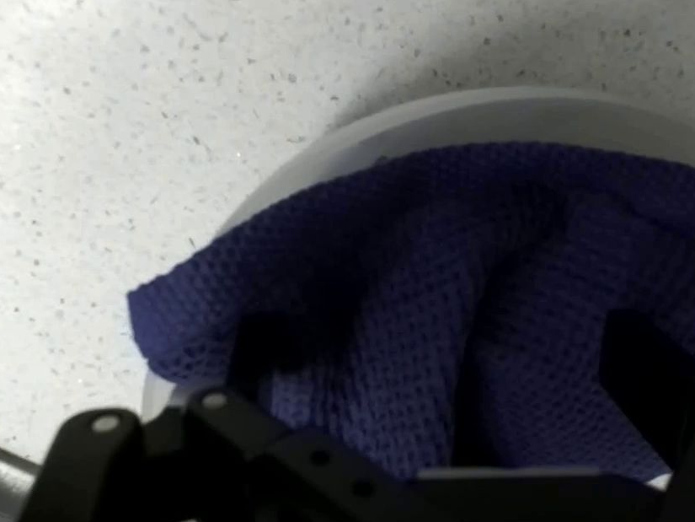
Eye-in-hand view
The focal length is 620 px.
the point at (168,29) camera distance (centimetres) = 20
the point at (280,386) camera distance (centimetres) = 15
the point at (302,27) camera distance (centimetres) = 20
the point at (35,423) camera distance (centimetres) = 25
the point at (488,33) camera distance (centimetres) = 21
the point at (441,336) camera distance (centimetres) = 14
